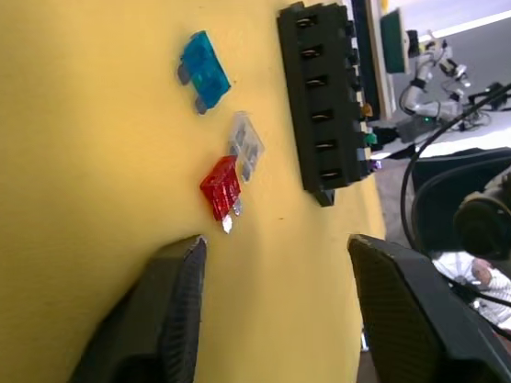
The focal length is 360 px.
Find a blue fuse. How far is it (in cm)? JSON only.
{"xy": [200, 68], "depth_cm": 10.7}
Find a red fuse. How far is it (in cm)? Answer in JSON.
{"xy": [221, 187], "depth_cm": 10.7}
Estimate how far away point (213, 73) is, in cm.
11.1
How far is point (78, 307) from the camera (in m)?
0.064
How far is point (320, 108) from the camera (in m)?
0.182
